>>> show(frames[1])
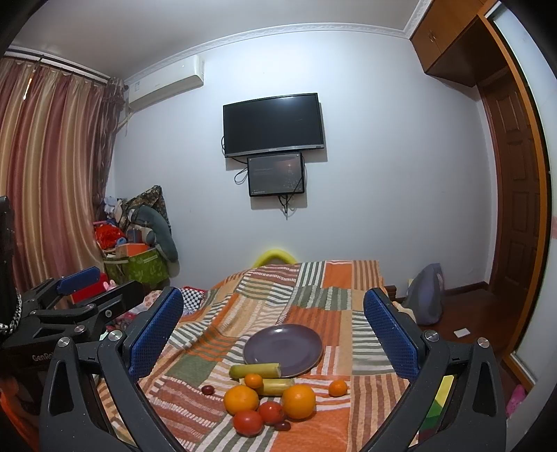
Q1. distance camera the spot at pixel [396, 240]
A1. 1.45 m

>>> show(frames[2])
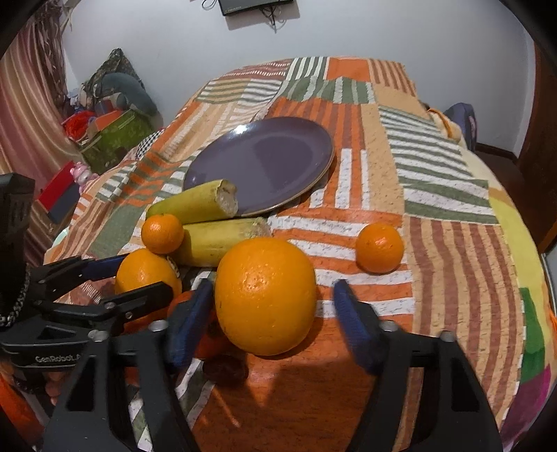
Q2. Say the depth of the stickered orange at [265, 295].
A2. 0.09 m

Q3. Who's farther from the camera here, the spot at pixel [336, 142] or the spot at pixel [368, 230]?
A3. the spot at pixel [336, 142]

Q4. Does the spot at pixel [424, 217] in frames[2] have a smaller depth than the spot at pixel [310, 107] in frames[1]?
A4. yes

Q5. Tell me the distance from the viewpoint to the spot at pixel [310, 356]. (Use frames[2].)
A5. 0.11 m

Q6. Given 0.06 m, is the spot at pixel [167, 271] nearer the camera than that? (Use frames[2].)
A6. no

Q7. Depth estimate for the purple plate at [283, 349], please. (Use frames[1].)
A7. 0.47 m

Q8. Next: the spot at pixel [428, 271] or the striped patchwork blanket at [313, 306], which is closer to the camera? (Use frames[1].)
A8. the striped patchwork blanket at [313, 306]

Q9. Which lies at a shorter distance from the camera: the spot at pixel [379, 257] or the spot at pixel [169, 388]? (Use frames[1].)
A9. the spot at pixel [169, 388]

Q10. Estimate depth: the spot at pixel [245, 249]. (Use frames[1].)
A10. 1.67 m

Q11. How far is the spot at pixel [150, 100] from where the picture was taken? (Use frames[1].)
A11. 1.59 m

